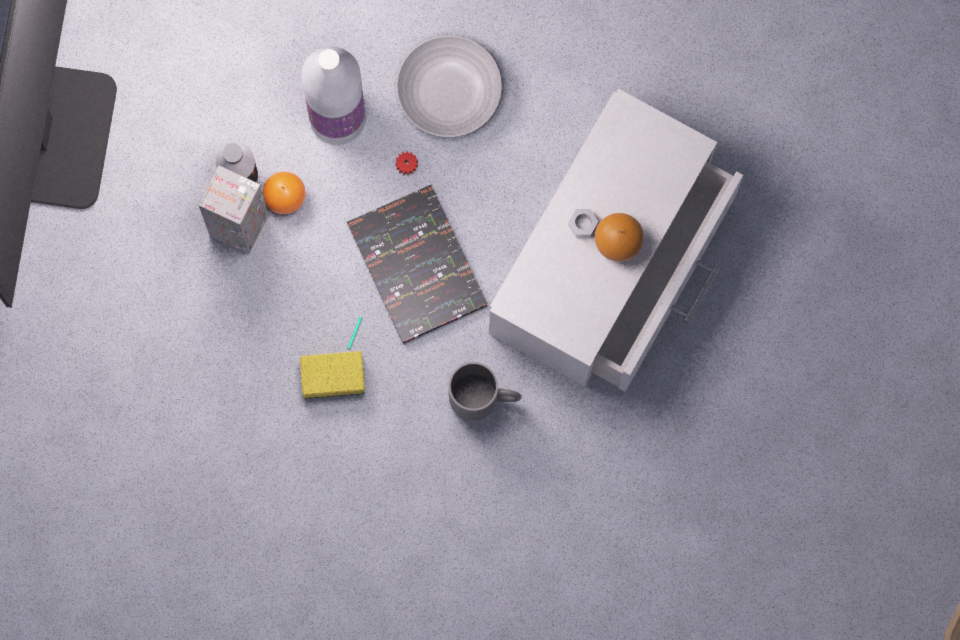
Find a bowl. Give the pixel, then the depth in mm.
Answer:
[448,86], 4516 mm

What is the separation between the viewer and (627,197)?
14.153 feet

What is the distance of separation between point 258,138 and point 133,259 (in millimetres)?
271

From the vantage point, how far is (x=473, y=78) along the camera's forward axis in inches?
177.91

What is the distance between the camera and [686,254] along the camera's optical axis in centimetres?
433.9

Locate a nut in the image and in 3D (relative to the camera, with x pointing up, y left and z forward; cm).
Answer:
[578, 231], at (13.1, -14.6, 428.2)

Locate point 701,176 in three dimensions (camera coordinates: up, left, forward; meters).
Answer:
(0.220, -0.340, 4.427)

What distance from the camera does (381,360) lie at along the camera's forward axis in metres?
4.43

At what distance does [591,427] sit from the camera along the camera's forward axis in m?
4.41

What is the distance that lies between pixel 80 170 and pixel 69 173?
0.69 inches

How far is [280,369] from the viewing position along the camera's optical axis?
14.521 ft

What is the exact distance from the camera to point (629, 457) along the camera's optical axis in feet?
14.44

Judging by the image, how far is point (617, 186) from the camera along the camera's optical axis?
4317 mm

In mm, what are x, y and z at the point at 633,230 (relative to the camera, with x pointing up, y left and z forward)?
(131, -225, 4239)

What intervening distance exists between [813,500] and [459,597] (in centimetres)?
55.8

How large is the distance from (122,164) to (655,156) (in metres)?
0.83
